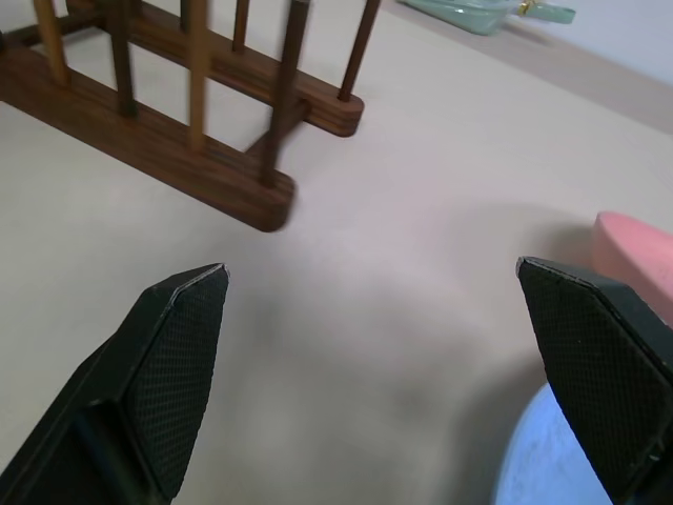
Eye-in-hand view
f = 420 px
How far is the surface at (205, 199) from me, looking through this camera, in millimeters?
200 millimeters
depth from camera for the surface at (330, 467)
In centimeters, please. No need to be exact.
13 centimeters
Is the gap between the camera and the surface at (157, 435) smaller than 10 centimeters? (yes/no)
Yes
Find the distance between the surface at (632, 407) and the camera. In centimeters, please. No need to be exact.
6 centimeters
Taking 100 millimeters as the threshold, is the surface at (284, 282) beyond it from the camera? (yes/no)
Yes
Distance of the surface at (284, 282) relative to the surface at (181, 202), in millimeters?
66 millimeters
